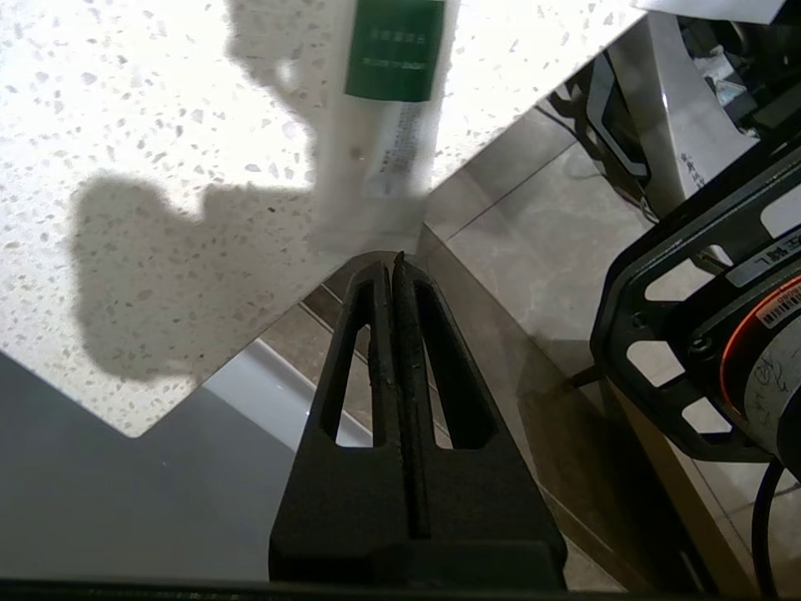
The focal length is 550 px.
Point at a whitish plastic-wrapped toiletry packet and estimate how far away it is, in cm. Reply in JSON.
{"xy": [395, 34], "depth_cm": 15.4}
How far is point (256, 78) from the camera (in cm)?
17.6
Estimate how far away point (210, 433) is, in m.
0.568
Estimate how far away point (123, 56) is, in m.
0.174
